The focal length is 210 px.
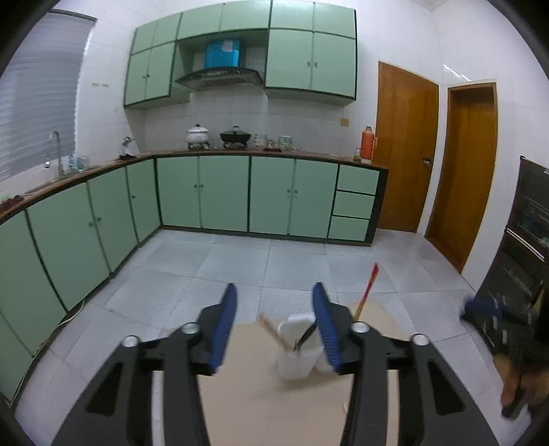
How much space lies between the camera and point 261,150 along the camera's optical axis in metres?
1.72

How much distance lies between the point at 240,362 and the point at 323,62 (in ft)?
6.63

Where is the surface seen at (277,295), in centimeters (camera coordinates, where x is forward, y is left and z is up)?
(129.8, -2.1, -39.3)

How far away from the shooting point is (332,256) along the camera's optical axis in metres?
1.77

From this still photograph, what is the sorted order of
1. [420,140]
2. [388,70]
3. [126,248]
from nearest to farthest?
1. [126,248]
2. [388,70]
3. [420,140]

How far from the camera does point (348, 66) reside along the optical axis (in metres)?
1.30

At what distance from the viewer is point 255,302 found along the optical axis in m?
1.24

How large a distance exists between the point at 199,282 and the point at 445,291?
197.6 cm

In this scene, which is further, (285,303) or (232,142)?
(232,142)

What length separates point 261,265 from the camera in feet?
5.19

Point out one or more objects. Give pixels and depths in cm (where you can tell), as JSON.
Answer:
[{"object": "red chopsticks", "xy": [369, 288]}, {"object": "holder", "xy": [299, 350], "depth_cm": 29.5}]

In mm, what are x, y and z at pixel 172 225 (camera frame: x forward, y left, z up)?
(1994, 1053, 86)

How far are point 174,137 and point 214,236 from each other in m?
1.30

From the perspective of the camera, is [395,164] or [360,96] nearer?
[360,96]

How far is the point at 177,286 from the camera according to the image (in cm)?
128.0

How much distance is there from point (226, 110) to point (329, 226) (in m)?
1.62

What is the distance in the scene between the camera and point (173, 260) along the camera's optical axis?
1.54 metres

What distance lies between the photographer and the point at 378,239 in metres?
2.12
